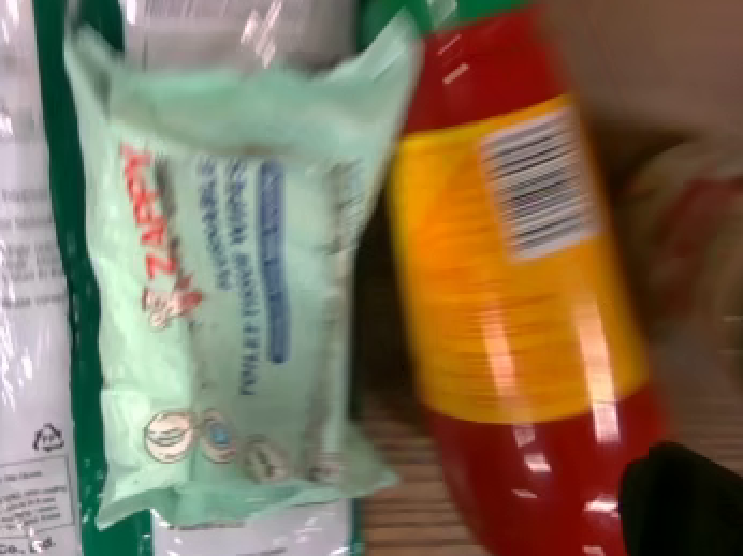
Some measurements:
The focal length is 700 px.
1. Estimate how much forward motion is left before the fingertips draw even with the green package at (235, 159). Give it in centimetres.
6.2
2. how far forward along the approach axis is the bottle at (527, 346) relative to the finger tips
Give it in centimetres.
6.2
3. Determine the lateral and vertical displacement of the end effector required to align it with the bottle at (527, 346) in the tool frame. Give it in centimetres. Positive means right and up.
5.1, -2.2
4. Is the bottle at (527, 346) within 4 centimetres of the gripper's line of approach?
No
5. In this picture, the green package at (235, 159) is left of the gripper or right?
left
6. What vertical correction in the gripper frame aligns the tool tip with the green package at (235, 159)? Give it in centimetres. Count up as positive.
2.4
